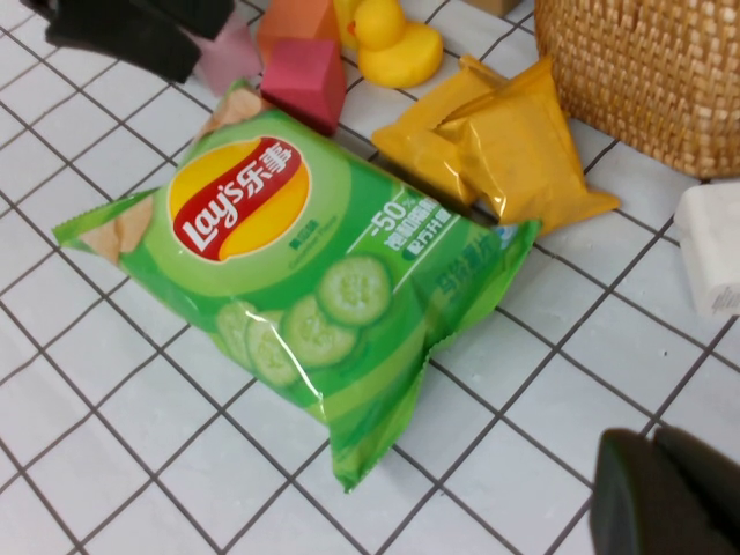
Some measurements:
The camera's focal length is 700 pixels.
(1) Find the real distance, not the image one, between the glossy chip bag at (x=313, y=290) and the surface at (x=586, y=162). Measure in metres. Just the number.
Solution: 0.169
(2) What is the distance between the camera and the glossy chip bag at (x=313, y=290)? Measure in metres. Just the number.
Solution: 0.287
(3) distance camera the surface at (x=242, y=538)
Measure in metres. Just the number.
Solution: 0.292
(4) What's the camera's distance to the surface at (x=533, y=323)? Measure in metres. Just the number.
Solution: 0.321
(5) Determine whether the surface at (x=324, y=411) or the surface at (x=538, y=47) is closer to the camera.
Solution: surface at (x=324, y=411)
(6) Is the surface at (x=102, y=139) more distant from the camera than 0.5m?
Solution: no
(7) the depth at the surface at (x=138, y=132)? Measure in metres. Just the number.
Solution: 0.427
